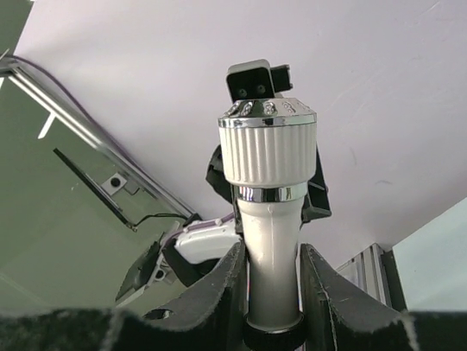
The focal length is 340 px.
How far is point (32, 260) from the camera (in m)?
1.05
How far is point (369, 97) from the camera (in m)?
0.69
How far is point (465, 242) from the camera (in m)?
0.61
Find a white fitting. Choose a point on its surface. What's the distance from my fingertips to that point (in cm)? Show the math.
Where the fingertips would meet: at (276, 247), depth ≈ 14.9 cm
White fitting: at (270, 224), depth ≈ 12.4 cm
Ahead = object depth - fingertip depth = 12.4 - 14.9 = -2.5 cm
Right of the fingertips ≈ -0.2 cm
Down from the fingertips ≈ -1.1 cm
Total distance = √(ahead² + right² + down²) = √((-2.5)² + (-0.2)² + (-1.1)²) = 2.7 cm
